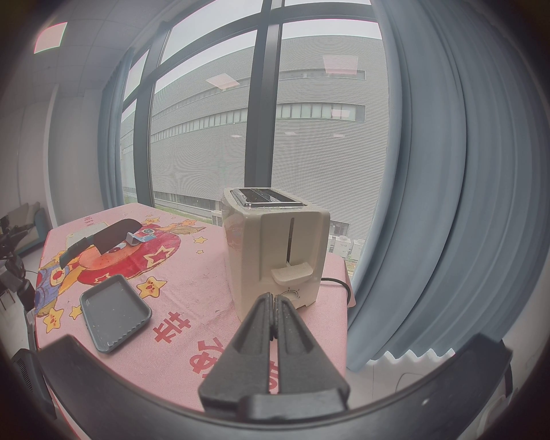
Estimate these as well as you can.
pixel [191, 119] depth value = 34.8in.
viewer distance to pixel [173, 282] = 9.5in.
how much farther pixel [167, 295] is than pixel [248, 223] = 2.5in.
pixel [403, 162] camera depth = 14.0in.
depth to pixel [166, 117] = 38.9in.
3D distance between pixel [403, 162] and pixel [166, 117] = 65.6in.
3D distance between pixel [166, 124] and pixel [173, 282] = 57.5in.
